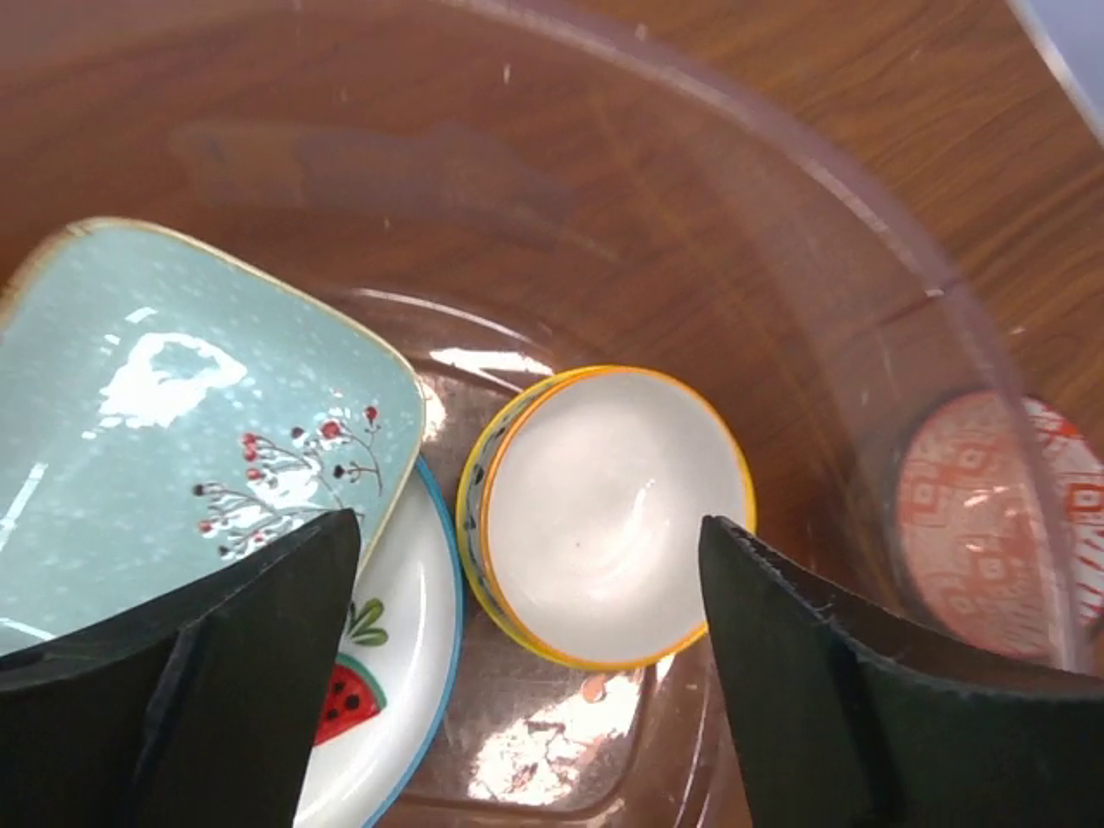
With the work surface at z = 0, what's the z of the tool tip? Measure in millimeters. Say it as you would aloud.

one hundred sixty-nine millimetres

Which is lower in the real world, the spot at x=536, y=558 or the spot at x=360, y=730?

the spot at x=360, y=730

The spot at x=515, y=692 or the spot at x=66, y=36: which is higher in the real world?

the spot at x=66, y=36

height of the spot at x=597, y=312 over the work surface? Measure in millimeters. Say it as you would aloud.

zero millimetres

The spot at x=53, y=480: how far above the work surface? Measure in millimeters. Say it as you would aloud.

sixty-eight millimetres

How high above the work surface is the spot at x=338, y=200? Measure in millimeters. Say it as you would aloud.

fifty-three millimetres

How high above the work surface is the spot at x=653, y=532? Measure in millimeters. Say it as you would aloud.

sixty-one millimetres

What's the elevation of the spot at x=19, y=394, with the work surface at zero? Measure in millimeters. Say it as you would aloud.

eighty-one millimetres

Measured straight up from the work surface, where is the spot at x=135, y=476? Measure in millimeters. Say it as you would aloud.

sixty-six millimetres

